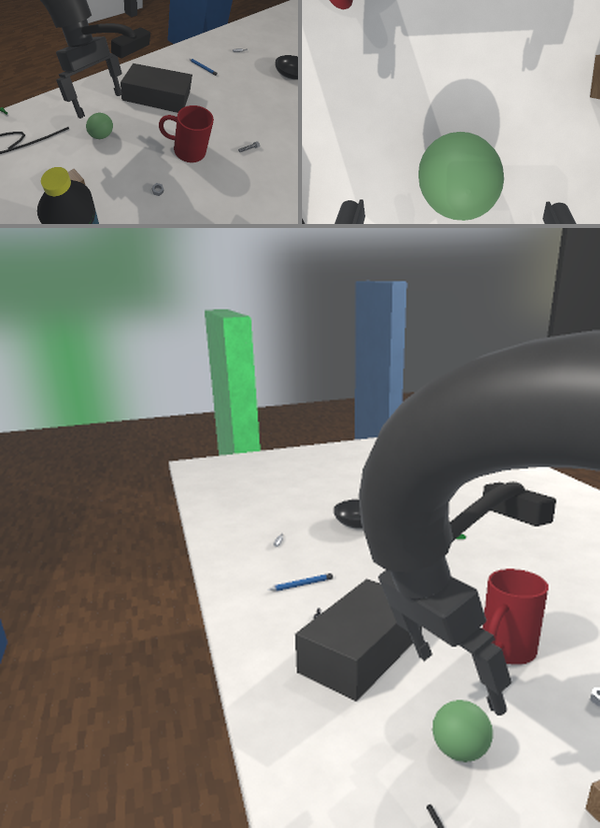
[request] Not the pixel distance, the real one: how far is the ball @ 461,176 from the spot at 468,37? Reply in plain English.
[reply] Somewhere around 10.2 cm.
[request] Not the pixel distance, the real one: how far is the spot at 560,4 from the spot at 445,68? Reply in plain English.
[reply] Somewhere around 10.0 cm.
[request] Not the pixel distance, the real one: how far is the spot at 418,19 from the spot at 479,40? Reply in plain English.
[reply] Somewhere around 4.8 cm.
[request] Not the pixel distance, the real one: how far is the spot at 464,207 from the spot at 316,20? Reply in plain English.
[reply] Somewhere around 16.2 cm.
[request] 50 cm — is the spot at 468,37 closer than that to the camera?
[reply] yes
[request] how far away is the spot at 445,68 from the camera in this shot
Reply in plain English.
[reply] Maybe 22.4 cm.
